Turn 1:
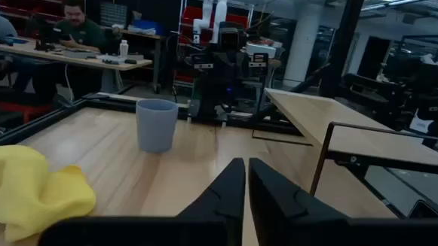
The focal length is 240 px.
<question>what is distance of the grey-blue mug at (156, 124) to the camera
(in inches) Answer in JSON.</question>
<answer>{"estimate_in": 19.9}</answer>
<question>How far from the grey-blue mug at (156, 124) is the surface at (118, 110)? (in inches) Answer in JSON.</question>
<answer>{"estimate_in": 11.6}</answer>
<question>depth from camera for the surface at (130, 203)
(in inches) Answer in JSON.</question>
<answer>{"estimate_in": 14.0}</answer>
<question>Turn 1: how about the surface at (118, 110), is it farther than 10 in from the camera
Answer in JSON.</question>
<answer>{"estimate": true}</answer>
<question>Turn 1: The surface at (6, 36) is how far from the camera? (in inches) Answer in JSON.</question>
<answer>{"estimate_in": 91.5}</answer>
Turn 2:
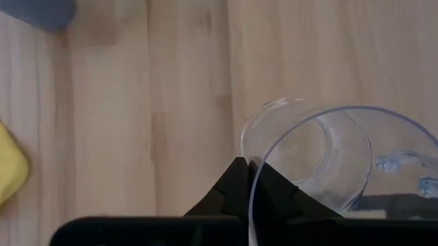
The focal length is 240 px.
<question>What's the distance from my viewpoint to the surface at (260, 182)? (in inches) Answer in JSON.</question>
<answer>{"estimate_in": 3.1}</answer>
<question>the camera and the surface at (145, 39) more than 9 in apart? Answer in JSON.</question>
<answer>{"estimate": true}</answer>
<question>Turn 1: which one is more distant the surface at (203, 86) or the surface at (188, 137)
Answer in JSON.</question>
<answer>{"estimate": "surface at (203, 86)"}</answer>
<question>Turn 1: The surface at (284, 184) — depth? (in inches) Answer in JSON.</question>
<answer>{"estimate_in": 3.0}</answer>
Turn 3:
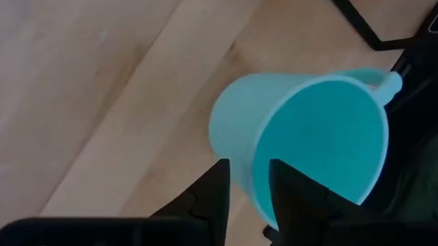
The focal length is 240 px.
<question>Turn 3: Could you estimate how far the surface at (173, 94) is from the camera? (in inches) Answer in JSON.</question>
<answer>{"estimate_in": 7.4}</answer>
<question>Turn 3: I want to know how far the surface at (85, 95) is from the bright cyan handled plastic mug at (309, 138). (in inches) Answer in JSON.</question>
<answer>{"estimate_in": 6.2}</answer>
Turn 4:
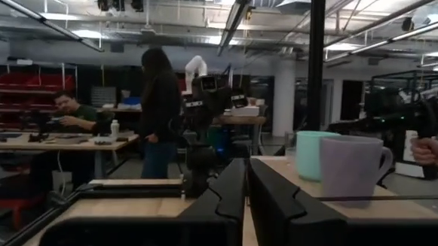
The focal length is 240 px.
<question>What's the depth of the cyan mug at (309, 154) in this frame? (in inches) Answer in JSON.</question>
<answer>{"estimate_in": 18.4}</answer>
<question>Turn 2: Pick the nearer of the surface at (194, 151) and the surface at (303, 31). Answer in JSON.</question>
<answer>{"estimate": "surface at (303, 31)"}</answer>
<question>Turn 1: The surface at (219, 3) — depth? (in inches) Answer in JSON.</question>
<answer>{"estimate_in": 121.4}</answer>
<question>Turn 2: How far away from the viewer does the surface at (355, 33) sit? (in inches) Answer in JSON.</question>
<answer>{"estimate_in": 8.6}</answer>
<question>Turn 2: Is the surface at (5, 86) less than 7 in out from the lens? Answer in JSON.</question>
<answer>{"estimate": false}</answer>
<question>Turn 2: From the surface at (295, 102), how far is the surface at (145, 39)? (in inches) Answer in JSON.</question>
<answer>{"estimate_in": 9.9}</answer>
